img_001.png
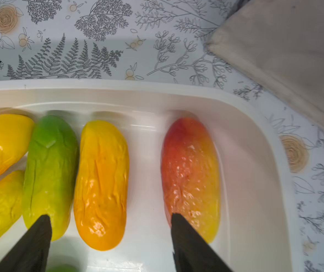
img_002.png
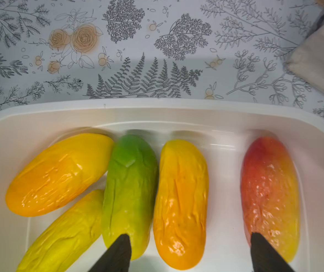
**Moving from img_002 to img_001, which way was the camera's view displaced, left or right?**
right

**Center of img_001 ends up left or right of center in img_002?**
right

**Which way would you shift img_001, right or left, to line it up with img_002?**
right

